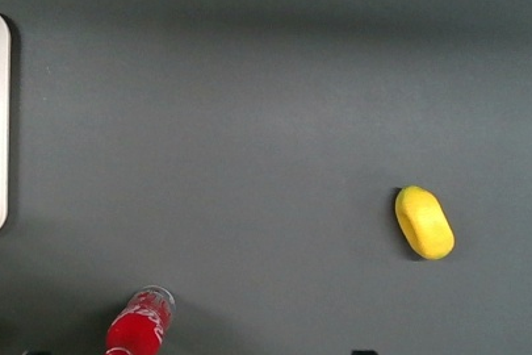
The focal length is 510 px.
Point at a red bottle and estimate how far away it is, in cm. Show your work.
Pixel: (135, 331)
Edge pixels: (111, 325), (158, 348)
Apparent size = √((158 − 111)² + (348 − 325)²) = 52 px
Physical size ≈ 5.0 cm
Distance from the camera = focal length × physical size ÷ apparent size = 510 × 5.0 ÷ 52 = 49.0 cm
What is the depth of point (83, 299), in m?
0.608
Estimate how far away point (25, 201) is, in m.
0.602
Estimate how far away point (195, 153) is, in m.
0.593
